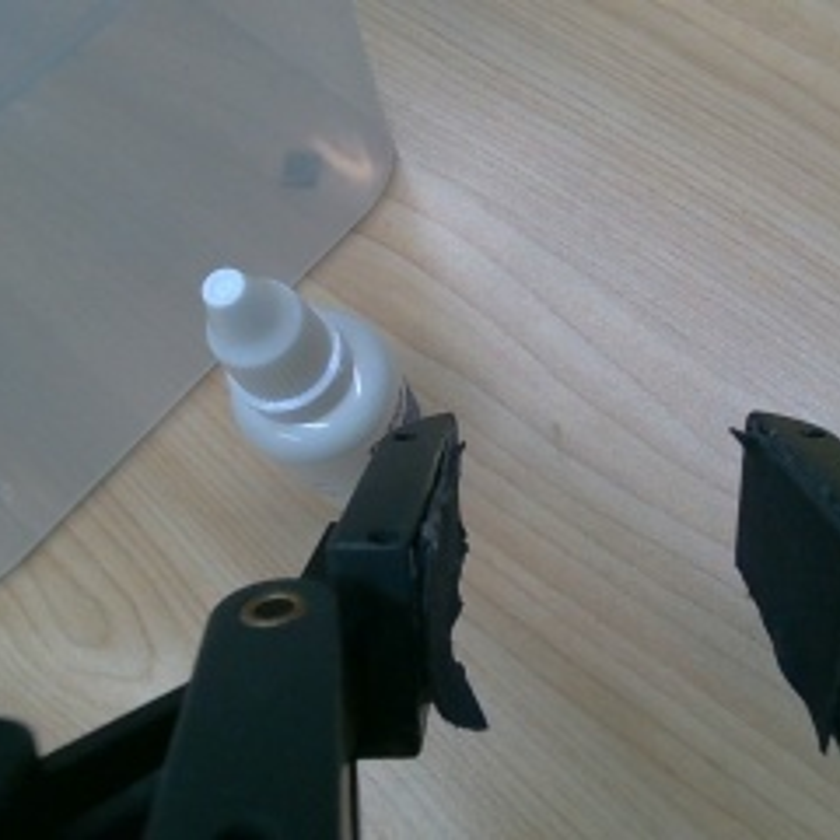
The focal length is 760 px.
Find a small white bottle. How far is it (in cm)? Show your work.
Location: (320, 393)
Edge pixels: (243, 424), (344, 313)
Apparent span = √((344 − 243)² + (424 − 313)²) = 150 px
Physical span ≈ 2.6 cm
Depth = focal length × physical span ÷ apparent span = 760 × 2.6 ÷ 150 = 13.2 cm
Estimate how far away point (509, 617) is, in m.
0.170
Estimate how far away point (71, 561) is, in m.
0.181
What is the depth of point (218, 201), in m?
0.162
